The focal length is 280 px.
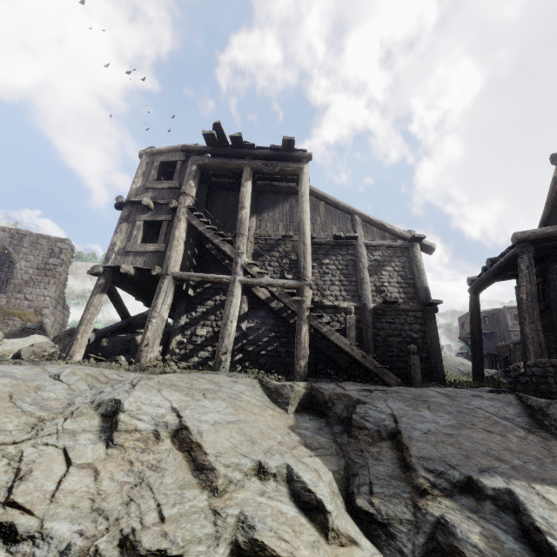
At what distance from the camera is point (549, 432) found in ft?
15.7

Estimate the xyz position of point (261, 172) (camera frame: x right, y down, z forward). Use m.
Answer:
(-0.68, -4.26, 11.21)

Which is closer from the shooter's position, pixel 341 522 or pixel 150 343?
pixel 341 522

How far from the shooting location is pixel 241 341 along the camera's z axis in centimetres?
1070

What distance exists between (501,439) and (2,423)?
24.9 ft

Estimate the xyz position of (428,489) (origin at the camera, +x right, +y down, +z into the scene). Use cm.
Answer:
(220, 309, 407)

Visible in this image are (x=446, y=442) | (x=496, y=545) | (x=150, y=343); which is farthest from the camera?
(x=150, y=343)

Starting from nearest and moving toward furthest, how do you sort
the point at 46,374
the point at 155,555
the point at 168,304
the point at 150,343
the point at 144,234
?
1. the point at 155,555
2. the point at 46,374
3. the point at 150,343
4. the point at 168,304
5. the point at 144,234

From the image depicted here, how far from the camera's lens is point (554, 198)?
10.8 metres

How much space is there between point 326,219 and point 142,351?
30.1 ft

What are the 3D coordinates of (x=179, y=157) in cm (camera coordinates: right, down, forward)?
(-405, -494, 1141)

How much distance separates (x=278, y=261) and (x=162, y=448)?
8727 mm

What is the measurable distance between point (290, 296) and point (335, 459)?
497cm

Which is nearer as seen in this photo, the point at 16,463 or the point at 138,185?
the point at 16,463

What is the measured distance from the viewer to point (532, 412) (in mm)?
5250

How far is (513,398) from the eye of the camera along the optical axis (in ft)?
18.6

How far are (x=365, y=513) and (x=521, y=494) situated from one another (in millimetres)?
2058

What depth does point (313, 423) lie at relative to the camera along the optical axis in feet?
19.9

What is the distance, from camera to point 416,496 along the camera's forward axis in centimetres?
411

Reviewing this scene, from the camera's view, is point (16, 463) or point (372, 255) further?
point (372, 255)

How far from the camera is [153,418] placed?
4395 millimetres

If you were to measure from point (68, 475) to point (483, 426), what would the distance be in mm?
6462

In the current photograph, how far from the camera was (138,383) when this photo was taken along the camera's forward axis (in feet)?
16.4
